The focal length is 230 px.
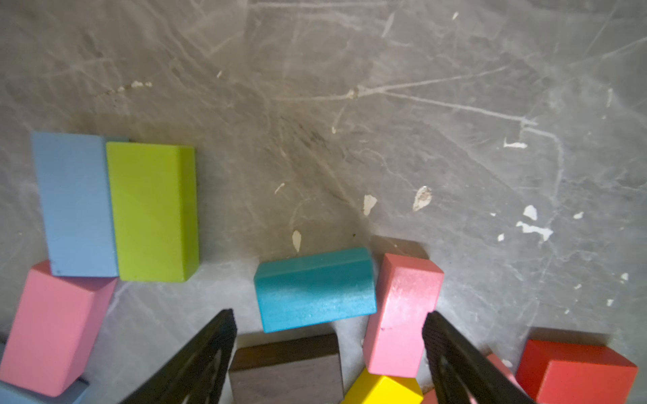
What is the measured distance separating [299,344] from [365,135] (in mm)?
117

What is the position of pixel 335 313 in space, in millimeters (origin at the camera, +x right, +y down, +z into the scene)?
(5, 57, 117)

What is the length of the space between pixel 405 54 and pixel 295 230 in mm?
101

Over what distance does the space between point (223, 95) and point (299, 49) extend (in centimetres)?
4.2

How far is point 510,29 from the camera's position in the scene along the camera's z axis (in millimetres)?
114

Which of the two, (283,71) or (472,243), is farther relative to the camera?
(472,243)

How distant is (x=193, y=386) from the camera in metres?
0.078

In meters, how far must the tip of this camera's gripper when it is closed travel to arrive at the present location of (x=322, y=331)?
0.048

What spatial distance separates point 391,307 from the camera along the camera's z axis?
0.390 ft

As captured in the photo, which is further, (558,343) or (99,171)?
(558,343)

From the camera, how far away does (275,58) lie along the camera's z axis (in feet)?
0.355

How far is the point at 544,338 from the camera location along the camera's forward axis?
0.149 meters

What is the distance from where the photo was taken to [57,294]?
10.4 centimetres

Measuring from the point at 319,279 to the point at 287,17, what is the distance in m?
0.119

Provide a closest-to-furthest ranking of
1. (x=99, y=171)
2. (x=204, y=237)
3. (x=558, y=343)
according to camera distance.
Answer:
(x=99, y=171) → (x=204, y=237) → (x=558, y=343)

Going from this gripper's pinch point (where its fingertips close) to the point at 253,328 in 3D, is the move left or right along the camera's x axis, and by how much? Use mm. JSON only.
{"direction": "left", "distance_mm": 42}

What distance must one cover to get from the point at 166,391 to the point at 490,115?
0.557 feet

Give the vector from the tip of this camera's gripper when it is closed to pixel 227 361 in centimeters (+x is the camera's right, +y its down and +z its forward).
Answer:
(-4.2, 1.5, 0.0)

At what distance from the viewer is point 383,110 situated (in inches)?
4.56

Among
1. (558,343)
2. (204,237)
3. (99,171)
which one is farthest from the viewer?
(558,343)

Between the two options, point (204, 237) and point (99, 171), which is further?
point (204, 237)

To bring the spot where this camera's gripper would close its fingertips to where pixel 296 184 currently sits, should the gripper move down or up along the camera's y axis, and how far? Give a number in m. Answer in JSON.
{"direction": "up", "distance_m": 0.056}

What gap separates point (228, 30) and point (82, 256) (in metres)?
0.117

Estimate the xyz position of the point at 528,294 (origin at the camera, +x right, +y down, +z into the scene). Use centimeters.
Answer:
(12.7, 5.8, 14.1)

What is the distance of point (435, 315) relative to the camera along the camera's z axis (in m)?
0.085

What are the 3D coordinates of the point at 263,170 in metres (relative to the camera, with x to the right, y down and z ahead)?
(-0.032, -0.012, 0.117)

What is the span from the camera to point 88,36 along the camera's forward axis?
0.101 meters
